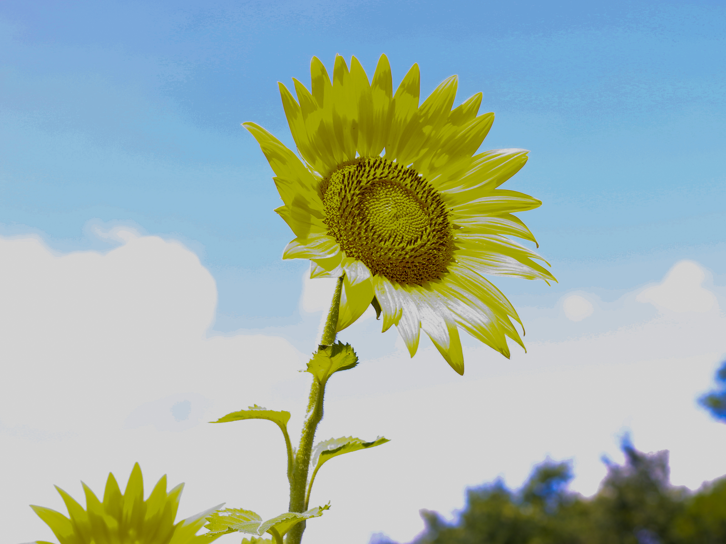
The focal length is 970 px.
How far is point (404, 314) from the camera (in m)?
0.503
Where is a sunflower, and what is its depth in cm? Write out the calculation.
Position in the image: (403, 205)
Opposite edges: (293, 78), (520, 345)
Size in pixels = √((520 - 293)² + (345 - 78)²) = 350 px
Actual size ≈ 19.8 cm
Depth = focal length × actual size / size in pixels = 970 × 19.8 / 350 = 54.9 cm
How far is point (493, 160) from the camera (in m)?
0.586
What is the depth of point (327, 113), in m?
0.533
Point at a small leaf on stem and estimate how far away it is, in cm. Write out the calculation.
Position in the image: (341, 448)
Opposite edges: (313, 455), (385, 438)
Size in pixels = √((385 - 313)² + (455 - 438)²) = 74 px
Actual size ≈ 3.8 cm
Depth = focal length × actual size / size in pixels = 970 × 3.8 / 74 = 49.8 cm
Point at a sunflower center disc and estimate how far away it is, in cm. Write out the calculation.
Position in the image: (388, 220)
Opposite edges: (333, 171), (446, 270)
Size in pixels = √((446 - 333)² + (270 - 171)²) = 150 px
Actual size ≈ 8.4 cm
Depth = focal length × actual size / size in pixels = 970 × 8.4 / 150 = 54.3 cm
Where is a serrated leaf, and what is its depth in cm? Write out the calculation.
Position in the image: (258, 414)
Opposite edges: (212, 422), (289, 417)
Size in pixels = √((289 - 212)² + (422 - 417)²) = 77 px
Actual size ≈ 4.0 cm
Depth = focal length × actual size / size in pixels = 970 × 4.0 / 77 = 50.4 cm
